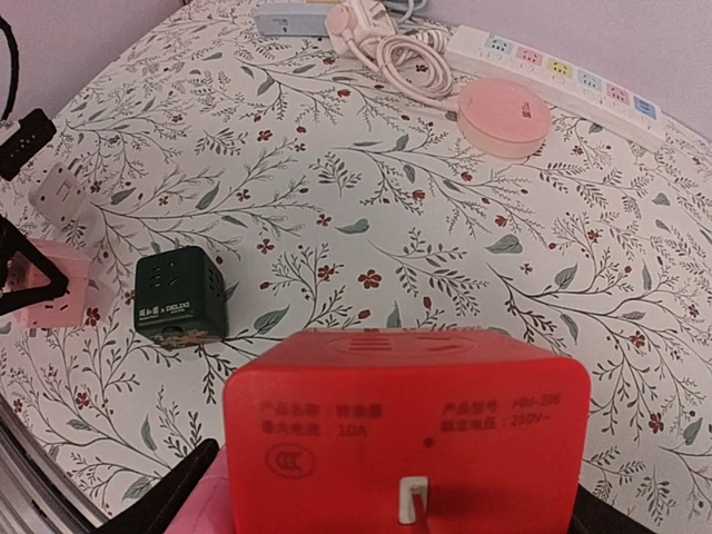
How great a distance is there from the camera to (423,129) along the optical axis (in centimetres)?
37.3

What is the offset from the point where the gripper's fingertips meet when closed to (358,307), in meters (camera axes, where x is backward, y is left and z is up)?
(-0.195, 0.000, 0.020)

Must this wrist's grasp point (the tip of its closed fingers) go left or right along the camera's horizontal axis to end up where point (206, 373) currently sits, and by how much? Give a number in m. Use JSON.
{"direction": "left", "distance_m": 0.117}

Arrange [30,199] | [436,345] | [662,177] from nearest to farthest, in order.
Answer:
1. [436,345]
2. [30,199]
3. [662,177]

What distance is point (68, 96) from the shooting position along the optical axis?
1.572ft

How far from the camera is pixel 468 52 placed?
1.297 feet

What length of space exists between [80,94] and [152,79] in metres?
0.153

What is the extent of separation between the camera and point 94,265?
0.312 m

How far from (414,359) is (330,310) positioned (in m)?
0.231

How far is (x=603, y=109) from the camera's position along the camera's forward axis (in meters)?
0.361

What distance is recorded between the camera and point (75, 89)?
48.6 cm

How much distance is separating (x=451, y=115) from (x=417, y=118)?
39 mm

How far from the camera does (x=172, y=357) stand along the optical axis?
0.894ft

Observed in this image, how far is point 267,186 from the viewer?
0.344 metres

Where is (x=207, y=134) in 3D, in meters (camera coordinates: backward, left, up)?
(-0.383, 0.166, 0.145)

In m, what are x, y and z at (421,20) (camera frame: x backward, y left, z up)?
(-0.488, -0.096, 0.370)

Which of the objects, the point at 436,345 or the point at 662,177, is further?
the point at 662,177

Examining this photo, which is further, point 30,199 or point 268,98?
point 268,98

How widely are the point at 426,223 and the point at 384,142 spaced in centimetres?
10.2

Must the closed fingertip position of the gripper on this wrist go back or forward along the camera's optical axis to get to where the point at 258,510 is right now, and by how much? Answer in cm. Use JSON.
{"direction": "back", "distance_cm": 4.1}

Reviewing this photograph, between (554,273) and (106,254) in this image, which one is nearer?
(554,273)

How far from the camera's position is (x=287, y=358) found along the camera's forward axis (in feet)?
0.203

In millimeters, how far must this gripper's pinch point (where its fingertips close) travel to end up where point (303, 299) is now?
206

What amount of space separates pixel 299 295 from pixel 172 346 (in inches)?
4.28

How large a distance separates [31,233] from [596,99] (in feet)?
2.276

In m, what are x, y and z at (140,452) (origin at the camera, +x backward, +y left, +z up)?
(-0.237, 0.168, -0.145)

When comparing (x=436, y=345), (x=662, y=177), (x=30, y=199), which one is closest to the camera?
(x=436, y=345)
